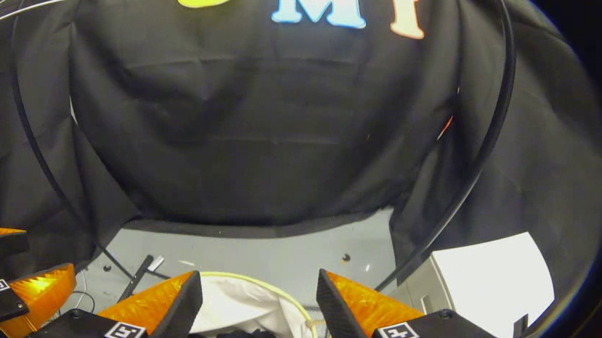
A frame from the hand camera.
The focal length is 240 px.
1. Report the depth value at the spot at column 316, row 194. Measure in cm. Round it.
about 104cm
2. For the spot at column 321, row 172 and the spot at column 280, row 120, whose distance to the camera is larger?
the spot at column 321, row 172
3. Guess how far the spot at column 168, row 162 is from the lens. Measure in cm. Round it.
about 81cm
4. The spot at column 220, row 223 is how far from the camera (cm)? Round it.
about 101cm
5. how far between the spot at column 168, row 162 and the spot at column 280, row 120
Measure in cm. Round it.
about 48cm
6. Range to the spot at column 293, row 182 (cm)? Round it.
about 97cm
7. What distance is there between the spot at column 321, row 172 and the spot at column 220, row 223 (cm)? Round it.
about 54cm
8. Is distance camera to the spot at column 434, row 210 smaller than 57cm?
no
